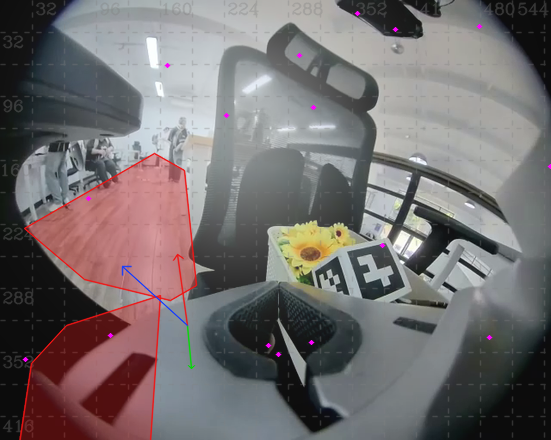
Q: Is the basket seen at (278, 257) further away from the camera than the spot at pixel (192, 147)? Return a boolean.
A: false
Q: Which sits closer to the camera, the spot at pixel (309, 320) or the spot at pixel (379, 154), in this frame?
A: It looks like the spot at pixel (309, 320) is nearer.
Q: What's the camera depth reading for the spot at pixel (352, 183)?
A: It's 34.2 cm away.
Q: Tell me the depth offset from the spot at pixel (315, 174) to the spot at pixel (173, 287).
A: 31.6 cm behind.
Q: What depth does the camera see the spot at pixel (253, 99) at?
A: 21.6 cm, roughly.
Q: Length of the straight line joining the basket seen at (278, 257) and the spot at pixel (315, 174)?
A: Around 21.2 cm, point to point.
